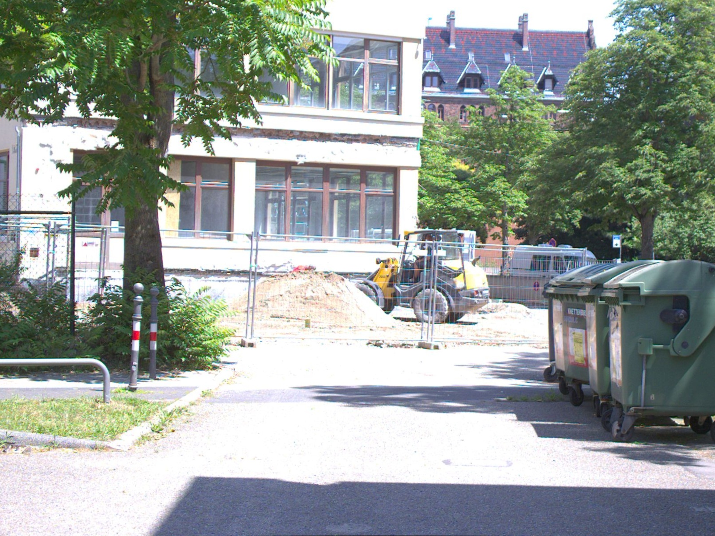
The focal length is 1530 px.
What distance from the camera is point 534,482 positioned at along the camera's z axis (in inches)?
395

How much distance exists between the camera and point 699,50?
59.3 m

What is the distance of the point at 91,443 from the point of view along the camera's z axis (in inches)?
426

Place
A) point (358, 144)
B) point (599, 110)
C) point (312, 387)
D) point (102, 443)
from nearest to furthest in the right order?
point (102, 443) < point (312, 387) < point (358, 144) < point (599, 110)

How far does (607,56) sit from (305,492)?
169 feet

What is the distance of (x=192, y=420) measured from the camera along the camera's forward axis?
13.2 m

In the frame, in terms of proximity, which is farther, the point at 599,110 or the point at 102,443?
the point at 599,110

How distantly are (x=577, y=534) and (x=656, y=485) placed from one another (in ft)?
6.62

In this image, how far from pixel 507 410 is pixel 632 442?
10.9 ft

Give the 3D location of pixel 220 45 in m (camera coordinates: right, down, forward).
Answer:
(-1.48, -2.38, 16.52)

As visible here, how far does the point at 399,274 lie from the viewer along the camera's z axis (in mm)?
41186

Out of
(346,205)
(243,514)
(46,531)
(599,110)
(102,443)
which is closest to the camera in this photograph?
(46,531)

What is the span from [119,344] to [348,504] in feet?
32.7

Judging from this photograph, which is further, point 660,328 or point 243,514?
point 660,328

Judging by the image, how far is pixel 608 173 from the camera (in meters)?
57.6

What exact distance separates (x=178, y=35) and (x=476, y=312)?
25435 millimetres

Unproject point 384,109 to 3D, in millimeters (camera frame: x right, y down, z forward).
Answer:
(877, -5126, 49651)

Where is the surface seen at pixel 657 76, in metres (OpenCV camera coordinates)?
(12.50, -7.93, 63.69)

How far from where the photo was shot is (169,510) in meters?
8.54

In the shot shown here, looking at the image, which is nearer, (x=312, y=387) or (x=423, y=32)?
(x=312, y=387)

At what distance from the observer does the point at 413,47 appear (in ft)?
165

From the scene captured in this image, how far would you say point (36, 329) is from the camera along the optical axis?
58.7 ft

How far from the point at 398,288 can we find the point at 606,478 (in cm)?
3087
